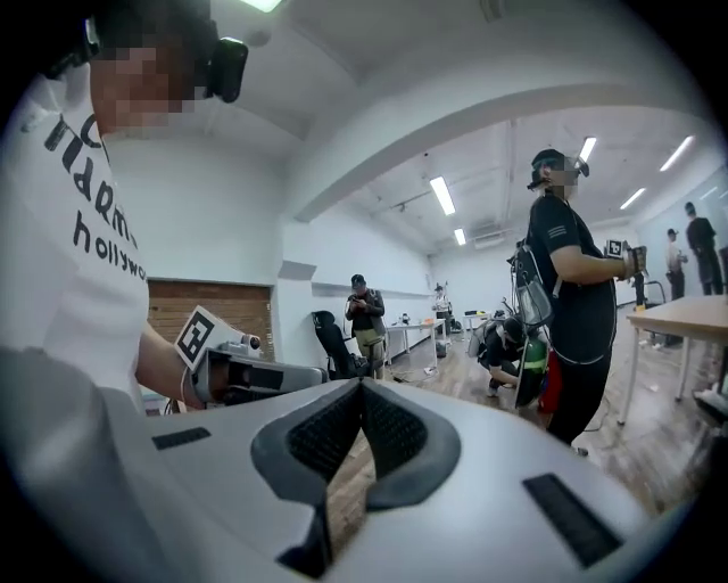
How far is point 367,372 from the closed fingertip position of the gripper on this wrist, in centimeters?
188.2

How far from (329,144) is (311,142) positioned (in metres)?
0.44

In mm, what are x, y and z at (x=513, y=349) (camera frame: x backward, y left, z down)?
(-1279, -1439, 515)

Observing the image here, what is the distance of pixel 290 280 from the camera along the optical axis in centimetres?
175.8

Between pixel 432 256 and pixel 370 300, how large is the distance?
4.81 meters

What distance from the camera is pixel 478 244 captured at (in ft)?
16.26

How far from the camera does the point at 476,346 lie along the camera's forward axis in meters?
1.75

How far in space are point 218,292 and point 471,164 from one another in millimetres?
4103

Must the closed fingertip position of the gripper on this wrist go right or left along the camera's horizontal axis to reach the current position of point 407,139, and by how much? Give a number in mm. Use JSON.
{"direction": "right", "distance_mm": 326}

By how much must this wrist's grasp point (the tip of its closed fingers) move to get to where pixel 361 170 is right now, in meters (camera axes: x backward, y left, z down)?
(-1.103, -0.001, -1.056)

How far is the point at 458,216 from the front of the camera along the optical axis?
4117 millimetres

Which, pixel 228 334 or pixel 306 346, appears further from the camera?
pixel 306 346

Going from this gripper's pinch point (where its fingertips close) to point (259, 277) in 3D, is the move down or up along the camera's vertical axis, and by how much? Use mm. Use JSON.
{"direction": "up", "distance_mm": 226}

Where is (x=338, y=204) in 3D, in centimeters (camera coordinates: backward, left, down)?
(-275.8, 40.6, -156.0)

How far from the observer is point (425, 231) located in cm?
480.1

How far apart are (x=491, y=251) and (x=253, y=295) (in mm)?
6428

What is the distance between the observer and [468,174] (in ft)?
8.34

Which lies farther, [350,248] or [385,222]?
[385,222]

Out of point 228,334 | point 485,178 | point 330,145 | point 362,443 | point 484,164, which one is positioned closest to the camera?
point 228,334

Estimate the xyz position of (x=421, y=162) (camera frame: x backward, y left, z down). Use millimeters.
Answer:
(-2325, -974, -2167)

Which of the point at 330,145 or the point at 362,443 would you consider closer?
the point at 362,443

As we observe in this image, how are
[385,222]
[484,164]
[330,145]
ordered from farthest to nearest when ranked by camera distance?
[385,222], [484,164], [330,145]

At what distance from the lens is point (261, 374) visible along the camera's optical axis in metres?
0.15

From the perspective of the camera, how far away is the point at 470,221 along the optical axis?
435.3 centimetres

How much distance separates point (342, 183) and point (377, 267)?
209.5cm

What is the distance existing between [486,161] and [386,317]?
11.616ft

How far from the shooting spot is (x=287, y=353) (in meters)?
1.58
